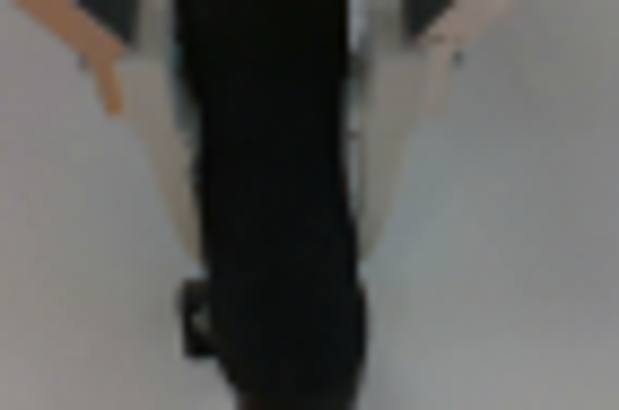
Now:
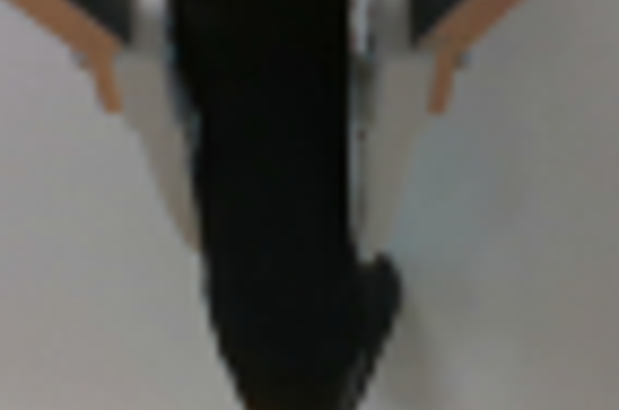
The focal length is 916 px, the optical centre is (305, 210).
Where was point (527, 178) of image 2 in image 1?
out of view
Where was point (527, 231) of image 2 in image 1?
out of view
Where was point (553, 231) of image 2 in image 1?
out of view
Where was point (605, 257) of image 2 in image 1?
out of view
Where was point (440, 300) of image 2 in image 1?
out of view
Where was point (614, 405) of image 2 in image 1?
out of view
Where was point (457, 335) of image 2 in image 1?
out of view
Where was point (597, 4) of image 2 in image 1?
out of view
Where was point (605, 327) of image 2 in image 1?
out of view
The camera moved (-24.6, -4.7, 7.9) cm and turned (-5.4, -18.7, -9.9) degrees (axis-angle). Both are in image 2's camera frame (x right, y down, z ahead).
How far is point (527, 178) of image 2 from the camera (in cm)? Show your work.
Same point in image 1: out of view, so can't triangulate
Depth by eye ≈ 22.1 cm
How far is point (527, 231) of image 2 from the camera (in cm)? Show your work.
Same point in image 1: out of view, so can't triangulate
Depth by eye ≈ 22.8 cm
